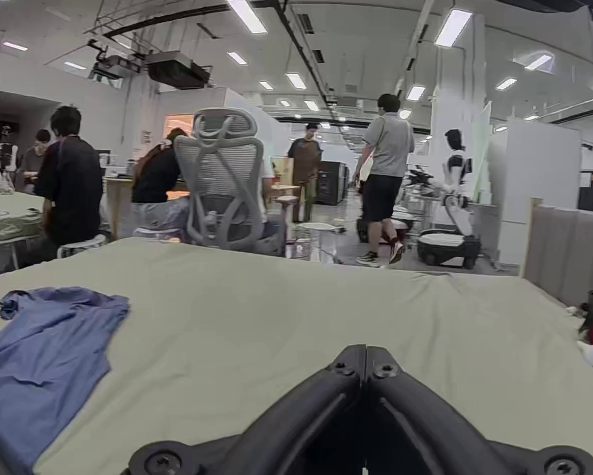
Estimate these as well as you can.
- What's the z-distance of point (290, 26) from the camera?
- Around 4.53 m.
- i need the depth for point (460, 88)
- Around 4.79 m.
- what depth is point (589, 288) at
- Around 0.56 m.
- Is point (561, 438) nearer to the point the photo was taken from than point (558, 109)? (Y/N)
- Y.
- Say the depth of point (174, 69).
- Around 5.74 m.
